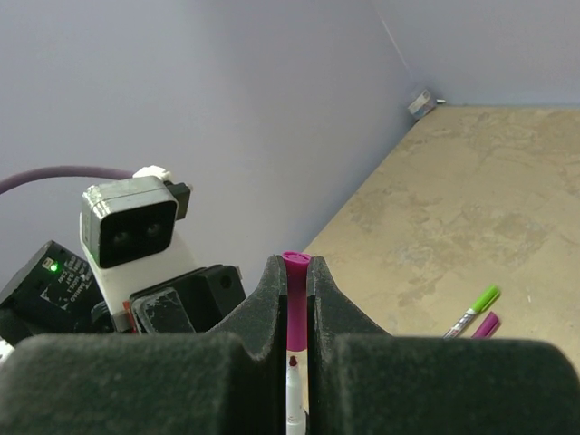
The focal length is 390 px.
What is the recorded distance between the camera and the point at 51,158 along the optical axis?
601 millimetres

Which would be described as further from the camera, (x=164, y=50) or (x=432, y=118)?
(x=432, y=118)

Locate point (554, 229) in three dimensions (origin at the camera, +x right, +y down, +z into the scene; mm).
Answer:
(338, 16, 486)

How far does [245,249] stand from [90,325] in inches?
20.83

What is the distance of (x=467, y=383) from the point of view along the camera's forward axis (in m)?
0.031

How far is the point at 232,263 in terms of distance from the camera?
2.547 feet

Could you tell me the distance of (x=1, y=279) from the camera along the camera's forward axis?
0.608 m

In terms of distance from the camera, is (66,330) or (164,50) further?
(164,50)

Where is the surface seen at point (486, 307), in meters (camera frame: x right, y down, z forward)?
(0.243, 0.112, 0.474)

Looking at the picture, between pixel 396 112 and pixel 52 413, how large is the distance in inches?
36.06

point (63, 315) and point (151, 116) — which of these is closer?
point (63, 315)

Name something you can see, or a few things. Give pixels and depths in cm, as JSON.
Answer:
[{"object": "magenta cap", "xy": [487, 324], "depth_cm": 45.3}]

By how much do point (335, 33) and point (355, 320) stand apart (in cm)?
78.4

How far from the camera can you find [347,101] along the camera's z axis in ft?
2.659

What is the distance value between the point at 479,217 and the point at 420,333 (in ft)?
0.654

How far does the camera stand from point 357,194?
810mm

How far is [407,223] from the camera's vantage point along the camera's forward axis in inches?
26.09

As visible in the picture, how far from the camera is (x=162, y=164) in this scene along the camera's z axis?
0.677 meters
